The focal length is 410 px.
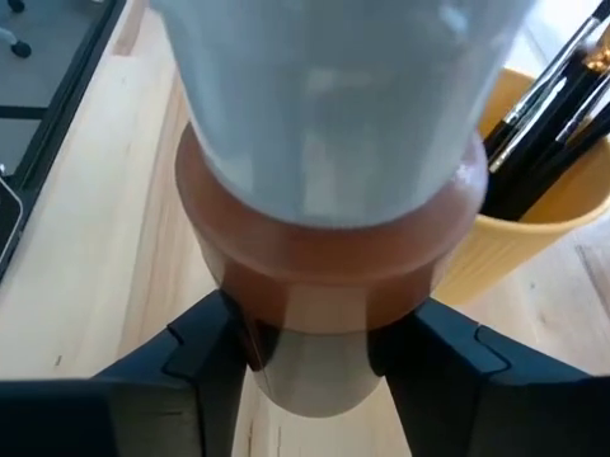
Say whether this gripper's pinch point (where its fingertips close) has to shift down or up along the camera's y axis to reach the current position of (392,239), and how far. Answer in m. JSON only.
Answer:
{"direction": "up", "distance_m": 0.017}

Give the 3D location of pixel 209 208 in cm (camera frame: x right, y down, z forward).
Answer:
(-1.3, -0.3, 5.7)

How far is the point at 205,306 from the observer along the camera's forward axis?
83 millimetres

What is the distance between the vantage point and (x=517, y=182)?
0.529 ft

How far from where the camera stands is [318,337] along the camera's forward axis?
0.067 meters

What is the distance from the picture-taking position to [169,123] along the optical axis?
28.1 centimetres

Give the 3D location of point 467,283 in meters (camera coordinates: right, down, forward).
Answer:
(0.061, 0.021, 0.161)

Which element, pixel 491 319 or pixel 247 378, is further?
pixel 491 319

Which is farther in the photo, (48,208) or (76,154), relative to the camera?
(76,154)

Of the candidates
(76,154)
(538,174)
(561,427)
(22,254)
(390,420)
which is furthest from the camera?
(76,154)

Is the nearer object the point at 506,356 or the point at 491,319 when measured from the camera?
the point at 506,356

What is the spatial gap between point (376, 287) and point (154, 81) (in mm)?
302

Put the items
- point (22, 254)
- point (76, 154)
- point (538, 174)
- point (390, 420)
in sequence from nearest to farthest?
1. point (538, 174)
2. point (390, 420)
3. point (22, 254)
4. point (76, 154)

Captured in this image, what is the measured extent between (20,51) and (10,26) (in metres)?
0.235

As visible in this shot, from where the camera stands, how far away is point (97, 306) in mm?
202

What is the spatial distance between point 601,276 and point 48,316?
0.974 ft

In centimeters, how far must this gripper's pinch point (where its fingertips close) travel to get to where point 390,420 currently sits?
10.7

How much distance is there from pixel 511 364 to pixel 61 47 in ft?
6.318

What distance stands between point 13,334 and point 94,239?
6.1cm

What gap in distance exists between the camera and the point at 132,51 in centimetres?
32.4

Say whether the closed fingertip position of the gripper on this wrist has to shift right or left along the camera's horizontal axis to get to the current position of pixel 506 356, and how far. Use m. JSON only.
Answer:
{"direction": "right", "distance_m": 0.028}

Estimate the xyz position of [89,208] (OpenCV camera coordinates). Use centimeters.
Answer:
(-12.6, -1.2, 23.5)

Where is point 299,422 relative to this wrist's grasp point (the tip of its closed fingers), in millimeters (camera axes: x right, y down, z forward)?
(-7, 67, 72)

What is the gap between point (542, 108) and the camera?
5.95 inches

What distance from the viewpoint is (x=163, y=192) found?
0.809ft

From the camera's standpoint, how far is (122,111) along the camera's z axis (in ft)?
0.933

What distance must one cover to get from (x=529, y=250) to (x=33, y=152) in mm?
278
